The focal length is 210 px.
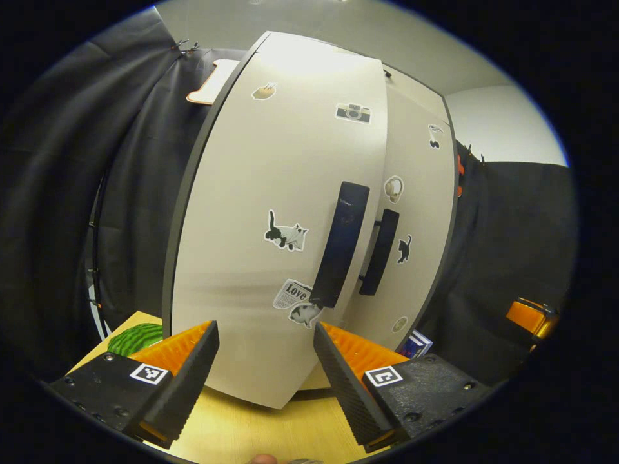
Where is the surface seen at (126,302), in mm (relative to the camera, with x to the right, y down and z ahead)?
(-661, 306, 494)

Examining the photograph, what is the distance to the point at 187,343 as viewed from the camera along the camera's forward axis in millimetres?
90

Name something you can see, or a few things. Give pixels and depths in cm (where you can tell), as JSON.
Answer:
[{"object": "wooden table", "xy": [246, 432]}, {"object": "watermelon slice", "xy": [135, 339], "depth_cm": 29.6}, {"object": "small blue-and-white box", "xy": [416, 343], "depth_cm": 34.0}]

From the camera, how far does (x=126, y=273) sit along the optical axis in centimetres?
49.5

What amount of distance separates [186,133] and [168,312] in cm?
62.8

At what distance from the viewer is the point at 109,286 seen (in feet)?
1.414

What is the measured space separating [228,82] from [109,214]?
1.911 ft

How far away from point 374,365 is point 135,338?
53.8cm

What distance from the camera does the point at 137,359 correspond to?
0.054 meters

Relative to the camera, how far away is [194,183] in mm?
244

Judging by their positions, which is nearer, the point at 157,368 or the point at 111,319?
the point at 157,368

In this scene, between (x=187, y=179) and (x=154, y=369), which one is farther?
(x=187, y=179)

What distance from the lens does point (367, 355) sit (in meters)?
0.094

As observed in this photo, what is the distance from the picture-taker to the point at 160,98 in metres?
0.460

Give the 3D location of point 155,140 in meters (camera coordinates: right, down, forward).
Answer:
(-0.504, -0.370, 0.491)

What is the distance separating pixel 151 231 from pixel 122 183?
8.54 inches

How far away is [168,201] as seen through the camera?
0.548m

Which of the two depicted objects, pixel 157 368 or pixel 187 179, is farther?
pixel 187 179
